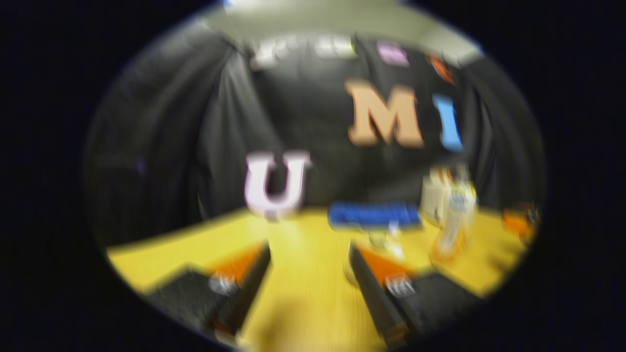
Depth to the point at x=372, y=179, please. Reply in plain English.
623mm, roughly.
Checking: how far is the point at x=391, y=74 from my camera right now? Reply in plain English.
It's roughly 553mm from the lens.
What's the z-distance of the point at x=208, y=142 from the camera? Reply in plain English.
About 565mm.
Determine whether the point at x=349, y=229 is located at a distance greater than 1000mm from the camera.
no
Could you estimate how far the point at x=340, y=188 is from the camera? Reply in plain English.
It's 653mm away.
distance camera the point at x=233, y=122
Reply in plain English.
619mm, roughly.
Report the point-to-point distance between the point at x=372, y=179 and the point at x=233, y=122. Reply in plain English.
Just about 689mm.
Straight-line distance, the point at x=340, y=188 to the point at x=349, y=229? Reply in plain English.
Straight line: 242mm.
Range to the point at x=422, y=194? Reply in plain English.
I'd say 573mm.
